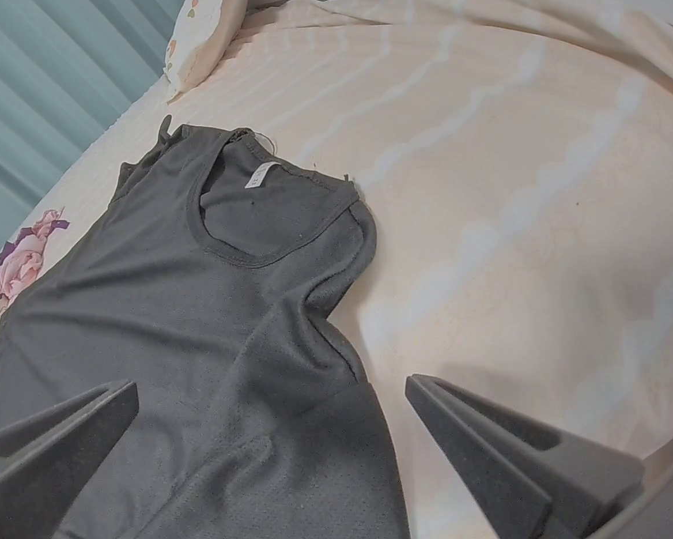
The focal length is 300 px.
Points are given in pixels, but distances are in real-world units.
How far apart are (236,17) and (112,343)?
0.697 metres

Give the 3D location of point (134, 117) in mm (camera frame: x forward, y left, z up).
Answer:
(685, 589, 453)

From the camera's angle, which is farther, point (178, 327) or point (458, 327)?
point (178, 327)

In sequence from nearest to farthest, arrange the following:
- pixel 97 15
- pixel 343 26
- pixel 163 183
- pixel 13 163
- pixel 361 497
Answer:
pixel 361 497
pixel 163 183
pixel 343 26
pixel 97 15
pixel 13 163

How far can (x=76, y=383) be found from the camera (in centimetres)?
18.8

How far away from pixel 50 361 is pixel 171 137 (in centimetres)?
31.1

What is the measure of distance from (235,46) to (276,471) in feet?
2.476

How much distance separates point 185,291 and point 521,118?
0.789 ft

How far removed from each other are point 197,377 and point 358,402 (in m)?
0.090

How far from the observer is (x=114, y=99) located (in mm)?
1109

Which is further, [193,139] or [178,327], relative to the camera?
[193,139]

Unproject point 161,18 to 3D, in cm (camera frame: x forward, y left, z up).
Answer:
(98.6, 79.8, 123.7)

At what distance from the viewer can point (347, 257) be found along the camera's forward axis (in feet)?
0.493

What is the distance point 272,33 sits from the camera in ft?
1.541

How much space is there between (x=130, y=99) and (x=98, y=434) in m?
1.753

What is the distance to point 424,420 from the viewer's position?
0.093 metres

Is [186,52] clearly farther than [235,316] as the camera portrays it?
Yes

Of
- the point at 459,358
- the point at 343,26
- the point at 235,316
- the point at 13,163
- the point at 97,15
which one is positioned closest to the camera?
the point at 459,358

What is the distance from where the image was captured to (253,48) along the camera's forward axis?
1.574 ft

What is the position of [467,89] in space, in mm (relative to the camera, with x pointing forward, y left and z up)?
(187, -98, 122)

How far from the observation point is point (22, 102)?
817 millimetres

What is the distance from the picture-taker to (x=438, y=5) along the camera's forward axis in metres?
0.230

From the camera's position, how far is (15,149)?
93.0cm
